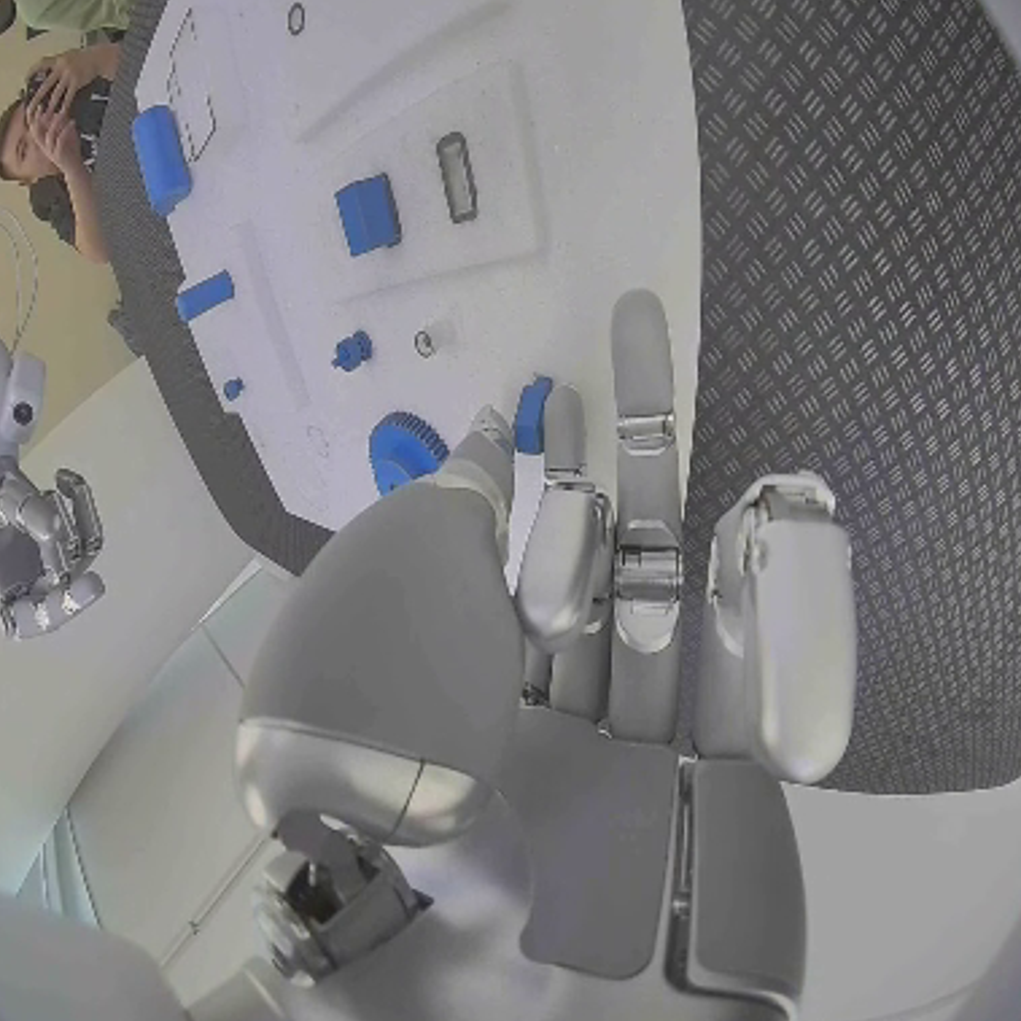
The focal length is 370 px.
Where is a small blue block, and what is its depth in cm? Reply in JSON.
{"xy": [370, 214], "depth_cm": 11.5}
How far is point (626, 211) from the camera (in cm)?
9.5
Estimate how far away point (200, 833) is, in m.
0.695
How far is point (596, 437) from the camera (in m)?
0.145
